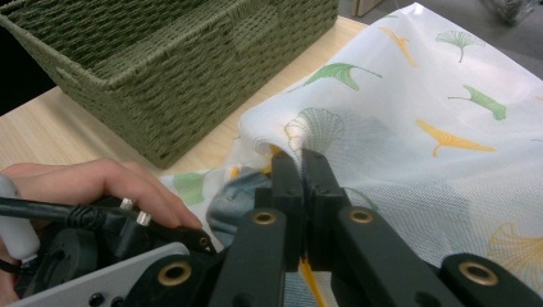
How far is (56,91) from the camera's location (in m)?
0.422

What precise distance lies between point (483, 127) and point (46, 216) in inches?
13.28

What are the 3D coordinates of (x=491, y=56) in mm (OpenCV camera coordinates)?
(242, -106, 303)

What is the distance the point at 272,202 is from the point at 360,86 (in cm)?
16.2

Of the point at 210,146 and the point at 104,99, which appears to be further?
the point at 210,146

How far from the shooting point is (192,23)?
49.7cm

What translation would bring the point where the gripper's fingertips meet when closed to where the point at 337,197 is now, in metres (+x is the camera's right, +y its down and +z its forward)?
(0.010, 0.006, -0.034)

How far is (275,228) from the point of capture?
0.067 metres

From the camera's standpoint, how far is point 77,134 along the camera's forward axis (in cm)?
36.3

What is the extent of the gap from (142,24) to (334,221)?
0.517 meters

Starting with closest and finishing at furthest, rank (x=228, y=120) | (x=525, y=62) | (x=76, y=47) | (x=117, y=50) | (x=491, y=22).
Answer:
(x=228, y=120) < (x=76, y=47) < (x=117, y=50) < (x=525, y=62) < (x=491, y=22)

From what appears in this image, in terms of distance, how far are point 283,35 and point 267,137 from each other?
0.285m

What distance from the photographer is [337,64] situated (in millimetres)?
216

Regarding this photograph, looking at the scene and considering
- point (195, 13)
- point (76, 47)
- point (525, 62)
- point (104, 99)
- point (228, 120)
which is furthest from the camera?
point (525, 62)

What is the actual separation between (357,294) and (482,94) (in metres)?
0.316

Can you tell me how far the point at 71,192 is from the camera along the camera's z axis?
137 millimetres

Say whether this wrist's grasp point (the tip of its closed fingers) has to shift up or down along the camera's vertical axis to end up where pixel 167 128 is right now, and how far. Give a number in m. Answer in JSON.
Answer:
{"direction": "up", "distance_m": 0.033}

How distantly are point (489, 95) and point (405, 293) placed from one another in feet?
1.068

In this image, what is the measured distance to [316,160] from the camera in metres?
0.106

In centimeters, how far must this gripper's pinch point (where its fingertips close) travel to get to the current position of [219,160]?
21.9

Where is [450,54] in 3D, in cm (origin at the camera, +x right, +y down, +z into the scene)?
(19.6, -10.9, 30.2)

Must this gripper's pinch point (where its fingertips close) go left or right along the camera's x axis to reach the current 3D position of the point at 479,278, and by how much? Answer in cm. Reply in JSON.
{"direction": "right", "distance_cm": 3.2}

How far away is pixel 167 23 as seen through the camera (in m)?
0.500

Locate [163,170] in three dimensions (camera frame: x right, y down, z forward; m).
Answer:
(-0.123, 0.020, 0.318)

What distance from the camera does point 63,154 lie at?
345mm

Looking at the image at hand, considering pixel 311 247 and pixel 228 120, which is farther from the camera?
pixel 228 120
